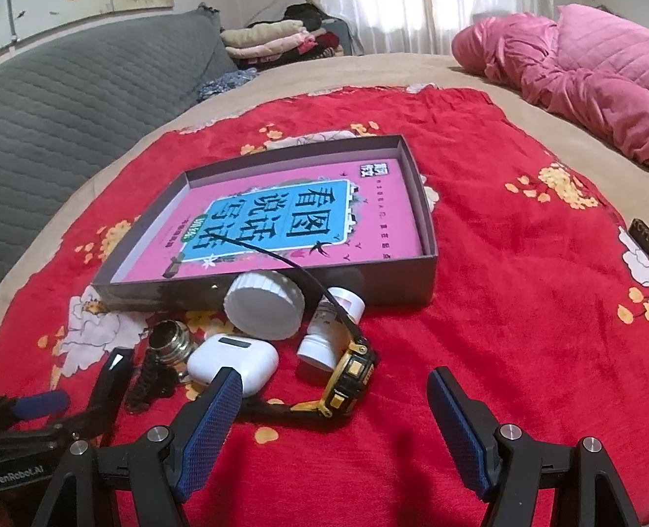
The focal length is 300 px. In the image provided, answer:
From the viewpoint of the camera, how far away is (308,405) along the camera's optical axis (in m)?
0.148

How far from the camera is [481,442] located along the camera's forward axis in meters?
0.063

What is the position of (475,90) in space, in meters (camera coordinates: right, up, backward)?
(0.319, 0.384, -0.521)

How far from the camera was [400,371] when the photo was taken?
15.9 cm

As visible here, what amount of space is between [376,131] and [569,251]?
0.335 m

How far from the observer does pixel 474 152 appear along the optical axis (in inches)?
13.54

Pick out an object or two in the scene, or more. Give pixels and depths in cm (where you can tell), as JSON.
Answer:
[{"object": "grey quilted headboard", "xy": [48, 117]}, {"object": "small white bottle", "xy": [330, 333], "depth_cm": 16.7}, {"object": "shallow grey box", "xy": [392, 279], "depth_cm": 18.1}, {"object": "yellow-and-black watch", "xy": [350, 379], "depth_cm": 13.3}, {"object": "brass ring", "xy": [168, 340]}, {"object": "white earbud case", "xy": [235, 360]}]

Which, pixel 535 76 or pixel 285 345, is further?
pixel 535 76

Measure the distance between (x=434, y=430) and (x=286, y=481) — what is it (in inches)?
3.11

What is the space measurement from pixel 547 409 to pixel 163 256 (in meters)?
0.347

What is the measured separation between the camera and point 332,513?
10.5 centimetres

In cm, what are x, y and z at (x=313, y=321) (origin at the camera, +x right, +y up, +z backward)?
(-0.6, -3.4, -17.6)

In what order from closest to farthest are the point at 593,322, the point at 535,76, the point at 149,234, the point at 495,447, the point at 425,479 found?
1. the point at 495,447
2. the point at 425,479
3. the point at 593,322
4. the point at 149,234
5. the point at 535,76

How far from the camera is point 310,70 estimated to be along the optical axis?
3.851 feet

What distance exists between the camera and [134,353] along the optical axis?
201mm

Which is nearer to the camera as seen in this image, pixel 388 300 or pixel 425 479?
pixel 425 479

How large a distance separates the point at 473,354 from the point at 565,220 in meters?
0.186

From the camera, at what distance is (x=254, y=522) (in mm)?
104
